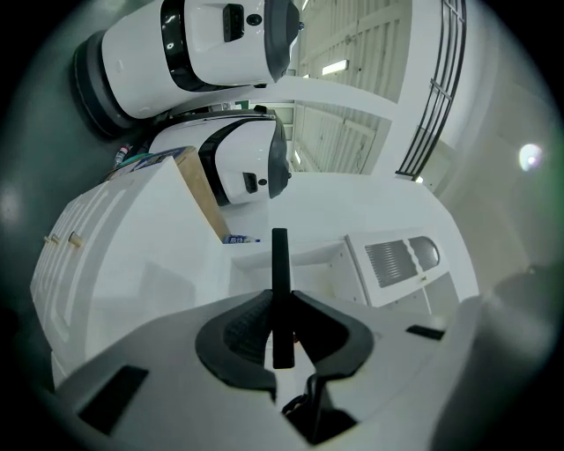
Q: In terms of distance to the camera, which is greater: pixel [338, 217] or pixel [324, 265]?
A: pixel [338, 217]
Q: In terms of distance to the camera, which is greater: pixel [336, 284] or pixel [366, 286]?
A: pixel [336, 284]
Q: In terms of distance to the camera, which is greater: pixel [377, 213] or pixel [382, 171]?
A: pixel [382, 171]
